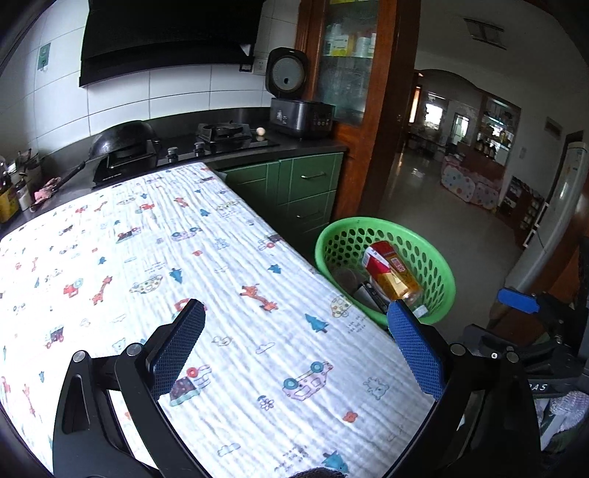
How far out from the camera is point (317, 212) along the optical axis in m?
1.162

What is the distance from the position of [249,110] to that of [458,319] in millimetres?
1812

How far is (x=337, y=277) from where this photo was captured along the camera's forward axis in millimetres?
430

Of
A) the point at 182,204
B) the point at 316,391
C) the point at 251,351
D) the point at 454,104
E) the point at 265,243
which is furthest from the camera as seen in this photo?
the point at 454,104

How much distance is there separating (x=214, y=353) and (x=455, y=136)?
5.353m

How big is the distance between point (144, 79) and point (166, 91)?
0.461 feet

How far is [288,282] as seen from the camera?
28.0 centimetres

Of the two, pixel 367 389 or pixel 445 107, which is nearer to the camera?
pixel 367 389

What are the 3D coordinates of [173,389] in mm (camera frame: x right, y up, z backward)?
(-113, -140, -150)

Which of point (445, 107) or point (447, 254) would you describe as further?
point (445, 107)

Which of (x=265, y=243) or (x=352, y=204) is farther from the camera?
(x=352, y=204)

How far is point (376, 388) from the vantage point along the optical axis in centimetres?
17.5

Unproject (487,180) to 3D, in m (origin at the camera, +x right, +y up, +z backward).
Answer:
(3.336, 0.994, -2.834)

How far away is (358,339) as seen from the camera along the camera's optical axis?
221 millimetres

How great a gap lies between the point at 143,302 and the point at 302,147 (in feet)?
2.725

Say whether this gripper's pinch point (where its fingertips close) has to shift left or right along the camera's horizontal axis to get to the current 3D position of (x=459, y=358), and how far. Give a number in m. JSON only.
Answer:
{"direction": "right", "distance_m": 0.059}

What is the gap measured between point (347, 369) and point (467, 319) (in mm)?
1482

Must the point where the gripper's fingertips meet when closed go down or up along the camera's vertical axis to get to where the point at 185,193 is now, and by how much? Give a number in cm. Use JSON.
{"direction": "up", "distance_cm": 12.8}

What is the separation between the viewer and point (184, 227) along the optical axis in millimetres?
347

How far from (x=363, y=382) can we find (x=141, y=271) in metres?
0.302

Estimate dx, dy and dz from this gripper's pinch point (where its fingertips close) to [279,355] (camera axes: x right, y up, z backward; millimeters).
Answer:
(-16, -80, -70)

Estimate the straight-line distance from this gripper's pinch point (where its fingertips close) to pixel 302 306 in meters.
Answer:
0.130

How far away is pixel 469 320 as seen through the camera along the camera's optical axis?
111.1 centimetres

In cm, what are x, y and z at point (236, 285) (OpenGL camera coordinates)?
(-7.3, -5.9, -26.5)

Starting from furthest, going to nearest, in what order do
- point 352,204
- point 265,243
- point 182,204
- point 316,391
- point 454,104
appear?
point 454,104
point 352,204
point 182,204
point 265,243
point 316,391

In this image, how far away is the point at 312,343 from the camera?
21.5 centimetres

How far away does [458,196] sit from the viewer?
2.949 m
